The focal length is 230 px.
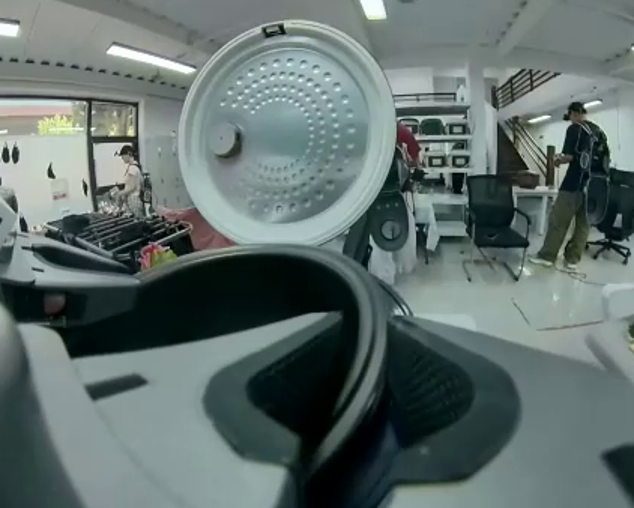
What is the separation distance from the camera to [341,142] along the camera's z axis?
223 mm

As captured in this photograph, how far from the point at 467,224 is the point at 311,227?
216.6cm

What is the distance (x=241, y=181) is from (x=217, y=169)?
0.124ft

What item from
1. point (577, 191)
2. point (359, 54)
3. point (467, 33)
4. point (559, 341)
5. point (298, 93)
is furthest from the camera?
point (467, 33)

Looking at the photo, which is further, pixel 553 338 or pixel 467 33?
pixel 467 33

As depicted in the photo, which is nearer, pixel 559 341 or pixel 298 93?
pixel 298 93

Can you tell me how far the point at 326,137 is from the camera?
0.740 ft

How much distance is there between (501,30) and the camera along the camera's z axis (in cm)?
137.0

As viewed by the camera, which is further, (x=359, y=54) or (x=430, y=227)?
(x=430, y=227)

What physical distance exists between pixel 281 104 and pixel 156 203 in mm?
4407

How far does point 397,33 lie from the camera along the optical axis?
192.4cm

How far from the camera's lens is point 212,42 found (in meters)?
2.16

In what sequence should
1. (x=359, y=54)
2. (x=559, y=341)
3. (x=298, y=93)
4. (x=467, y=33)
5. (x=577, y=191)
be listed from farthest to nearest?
(x=467, y=33), (x=577, y=191), (x=559, y=341), (x=298, y=93), (x=359, y=54)

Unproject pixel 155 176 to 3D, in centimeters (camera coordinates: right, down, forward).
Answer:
(-282.1, -117.7, 348.7)

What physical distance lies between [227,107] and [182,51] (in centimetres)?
338.5

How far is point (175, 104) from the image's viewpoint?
3489 millimetres

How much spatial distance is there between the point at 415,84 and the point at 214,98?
177.12 inches

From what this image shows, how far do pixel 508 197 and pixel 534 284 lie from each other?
895mm

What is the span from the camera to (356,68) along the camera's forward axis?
0.18 meters

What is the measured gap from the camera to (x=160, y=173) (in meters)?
3.54

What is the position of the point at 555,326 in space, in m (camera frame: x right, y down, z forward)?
(1.626, 0.630, 1.086)

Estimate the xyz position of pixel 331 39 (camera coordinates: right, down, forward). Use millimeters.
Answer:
(4, -223, 176)

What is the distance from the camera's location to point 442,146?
2440mm
